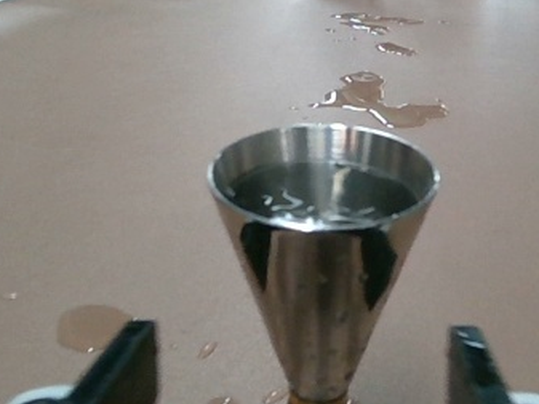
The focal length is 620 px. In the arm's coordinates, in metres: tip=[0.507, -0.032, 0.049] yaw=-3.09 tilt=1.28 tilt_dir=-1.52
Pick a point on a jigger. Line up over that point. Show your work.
Jigger: pixel (323, 203)
Going straight down, the gripper lands at: (302, 365)
Gap right in the image ~ 0.006 m
Gap up in the image ~ 0.000 m
Image right, in the arm's axes = (cos(yaw), sin(yaw)) = (cos(-3.09), sin(-3.09)) = (-0.999, -0.052)
Image up, in the arm's axes = (-sin(yaw), cos(yaw)) = (0.052, -0.999)
Move = gap right * image right + gap up * image up = 0.006 * (-0.999, -0.052) + 0.000 * (0.052, -0.999) = (-0.006, 0.000) m
Target = tip + move = (0.507, -0.032) + (-0.006, 0.000) = (0.501, -0.032) m
Length of the move = sqrt((-0.006)**2 + 0.000**2) = 0.006 m
Lined up before the move (within 0.02 m)? 0.006 < 0.02, so yes
